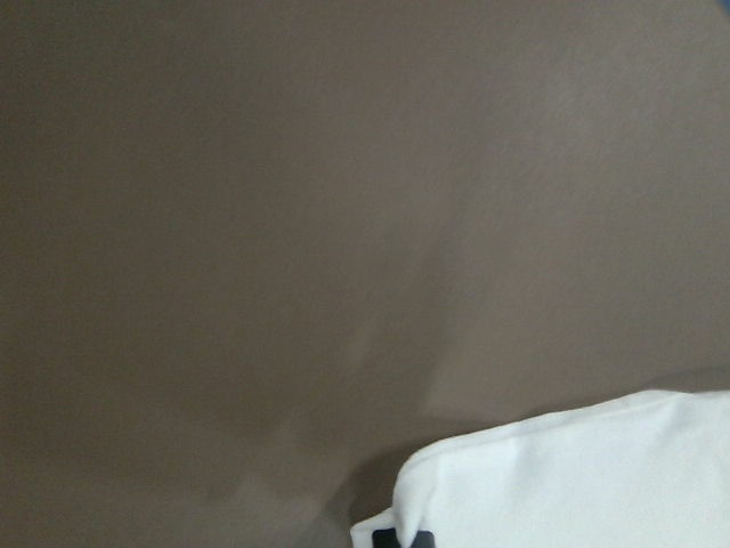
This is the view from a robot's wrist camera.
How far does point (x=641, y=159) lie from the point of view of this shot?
About 18.1 centimetres
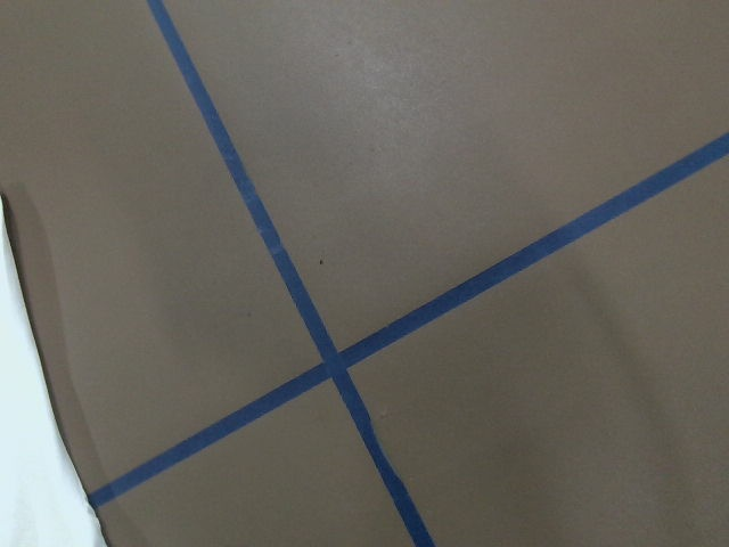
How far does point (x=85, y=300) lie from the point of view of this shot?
About 34.4 centimetres
